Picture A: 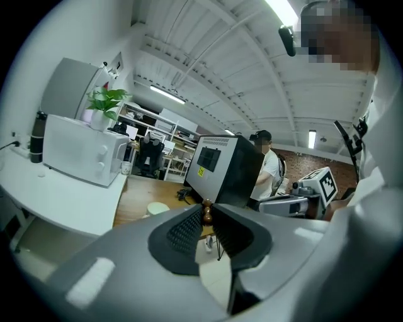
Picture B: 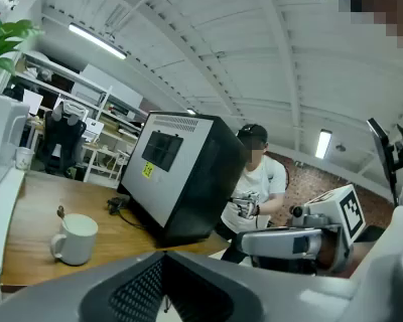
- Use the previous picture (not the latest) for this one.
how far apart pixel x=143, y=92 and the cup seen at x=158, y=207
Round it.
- 4.4m
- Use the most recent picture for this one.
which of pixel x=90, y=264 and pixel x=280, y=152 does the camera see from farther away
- pixel x=280, y=152
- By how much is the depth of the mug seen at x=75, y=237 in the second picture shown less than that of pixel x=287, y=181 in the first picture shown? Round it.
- 2.7m
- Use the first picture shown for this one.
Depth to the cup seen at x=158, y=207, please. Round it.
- 0.3m
